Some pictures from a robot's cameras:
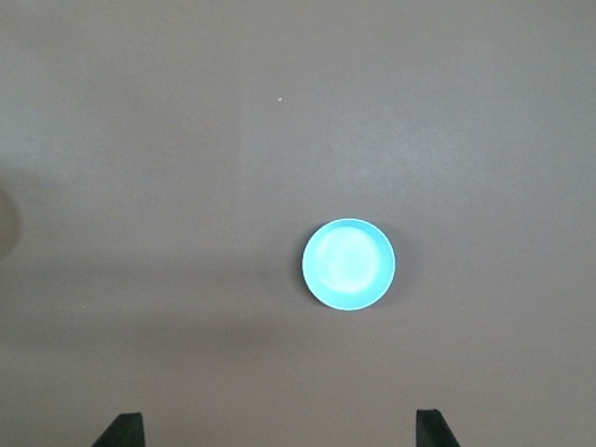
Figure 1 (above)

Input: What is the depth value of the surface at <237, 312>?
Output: Looks like 25.6 inches.
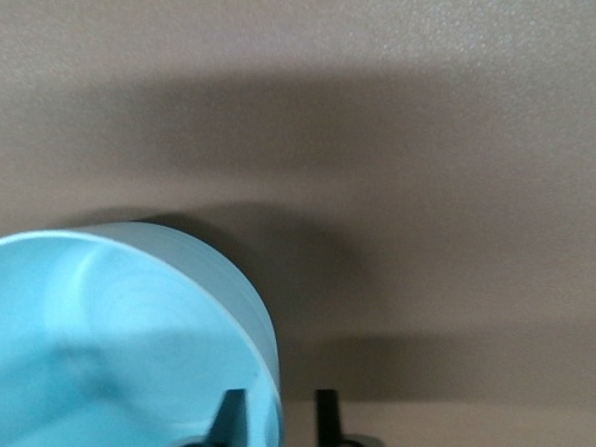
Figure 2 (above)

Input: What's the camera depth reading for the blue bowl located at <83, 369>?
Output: That's 7.6 inches.
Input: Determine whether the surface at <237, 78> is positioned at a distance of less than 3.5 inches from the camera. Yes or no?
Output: no
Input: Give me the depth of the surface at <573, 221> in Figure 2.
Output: It's about 6.1 inches away.
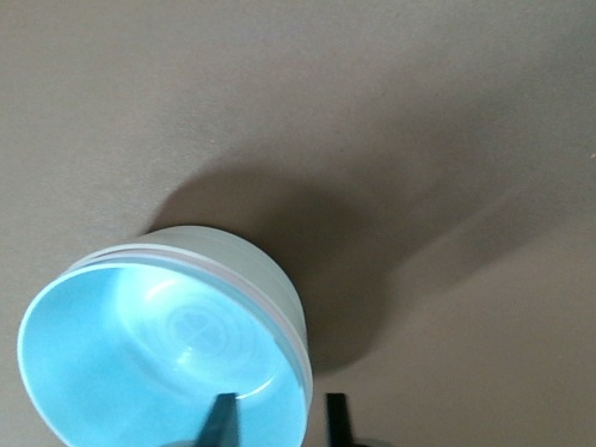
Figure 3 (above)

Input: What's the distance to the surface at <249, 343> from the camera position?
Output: It's roughly 8.7 inches from the lens.
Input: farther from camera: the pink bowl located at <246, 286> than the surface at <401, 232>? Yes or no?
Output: no
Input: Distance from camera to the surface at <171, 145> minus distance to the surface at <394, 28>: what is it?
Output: Roughly 1.4 inches.
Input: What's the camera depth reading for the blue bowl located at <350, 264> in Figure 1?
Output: The blue bowl located at <350, 264> in Figure 1 sits about 25.0 inches away.
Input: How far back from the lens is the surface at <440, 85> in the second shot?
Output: About 5.9 inches from the camera.
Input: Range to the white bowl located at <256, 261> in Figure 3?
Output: It's 7.9 inches away.
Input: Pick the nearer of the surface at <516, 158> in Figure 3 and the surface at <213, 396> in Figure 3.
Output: The surface at <516, 158> in Figure 3, I think.
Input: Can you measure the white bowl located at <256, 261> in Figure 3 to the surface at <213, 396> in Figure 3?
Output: ~3.3 inches
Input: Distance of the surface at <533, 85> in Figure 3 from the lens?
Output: Approximately 6.8 inches.
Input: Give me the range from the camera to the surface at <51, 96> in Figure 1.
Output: It's about 25.5 inches away.
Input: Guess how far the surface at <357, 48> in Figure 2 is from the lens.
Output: Close to 5.9 inches.
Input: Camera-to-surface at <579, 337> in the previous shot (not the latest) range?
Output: The depth is 6.6 inches.
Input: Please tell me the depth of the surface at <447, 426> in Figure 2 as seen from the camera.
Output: Roughly 7.3 inches from the viewpoint.
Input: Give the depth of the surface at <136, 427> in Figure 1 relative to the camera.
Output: Somewhere near 5.8 inches.
